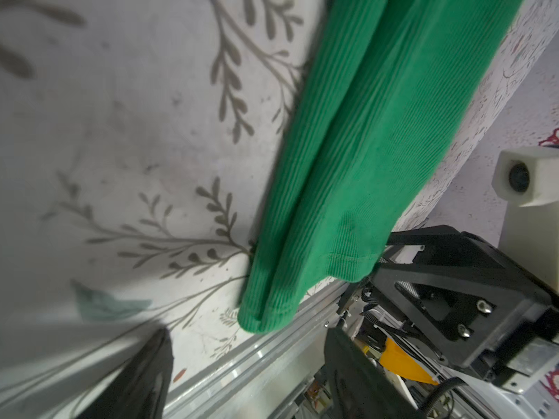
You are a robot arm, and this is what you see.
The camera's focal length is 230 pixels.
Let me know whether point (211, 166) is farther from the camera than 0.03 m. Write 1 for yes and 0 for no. 1
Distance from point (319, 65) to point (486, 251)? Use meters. 0.208 m.
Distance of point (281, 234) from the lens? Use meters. 0.095 m.
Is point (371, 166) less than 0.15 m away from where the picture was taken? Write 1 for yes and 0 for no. 1
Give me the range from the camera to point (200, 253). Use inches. 3.0 in.
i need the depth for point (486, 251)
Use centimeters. 20.1 cm.
